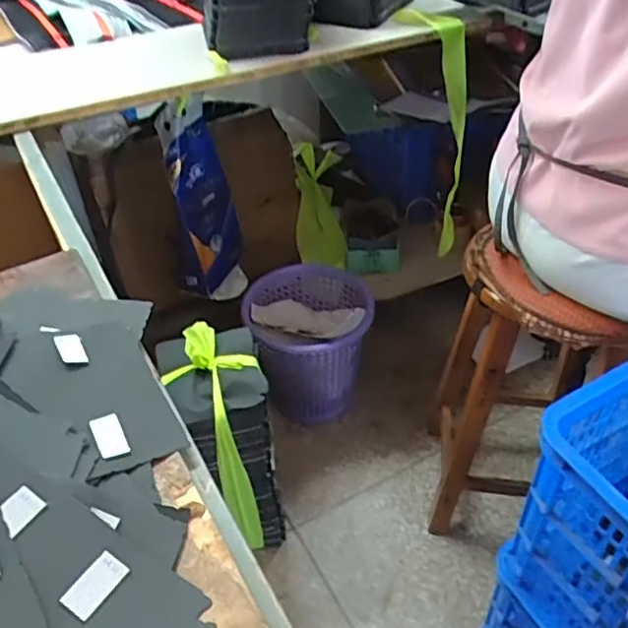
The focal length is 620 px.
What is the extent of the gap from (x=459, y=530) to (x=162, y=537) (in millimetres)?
965

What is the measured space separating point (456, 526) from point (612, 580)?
61.3 centimetres

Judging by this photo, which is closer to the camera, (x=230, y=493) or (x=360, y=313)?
(x=230, y=493)

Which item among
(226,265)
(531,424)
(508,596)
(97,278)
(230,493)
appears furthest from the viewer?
(226,265)

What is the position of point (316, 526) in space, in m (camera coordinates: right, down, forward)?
(0.005, 0.438, 1.288)

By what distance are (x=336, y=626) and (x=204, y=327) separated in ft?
1.922

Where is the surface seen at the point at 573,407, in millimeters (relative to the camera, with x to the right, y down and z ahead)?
(277, 99, 666)

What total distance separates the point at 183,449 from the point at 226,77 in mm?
883

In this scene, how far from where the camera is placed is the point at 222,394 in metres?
1.019

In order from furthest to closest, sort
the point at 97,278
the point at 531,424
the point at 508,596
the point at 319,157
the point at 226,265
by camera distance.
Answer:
1. the point at 319,157
2. the point at 226,265
3. the point at 531,424
4. the point at 508,596
5. the point at 97,278

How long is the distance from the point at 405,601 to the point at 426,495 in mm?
228

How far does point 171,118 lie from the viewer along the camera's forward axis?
136.6 cm

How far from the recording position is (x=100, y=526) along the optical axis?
40.4cm

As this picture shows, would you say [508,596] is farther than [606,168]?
Yes

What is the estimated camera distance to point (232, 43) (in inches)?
49.08

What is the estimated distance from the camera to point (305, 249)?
1910 mm

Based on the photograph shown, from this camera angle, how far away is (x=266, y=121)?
1.833m

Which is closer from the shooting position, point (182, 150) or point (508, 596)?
point (508, 596)

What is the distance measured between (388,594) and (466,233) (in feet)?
2.752

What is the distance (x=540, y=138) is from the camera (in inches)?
31.37

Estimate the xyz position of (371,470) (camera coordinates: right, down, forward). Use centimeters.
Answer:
(12.8, 34.7, 138.9)

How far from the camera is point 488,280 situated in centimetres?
90.5

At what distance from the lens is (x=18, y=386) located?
0.490 m
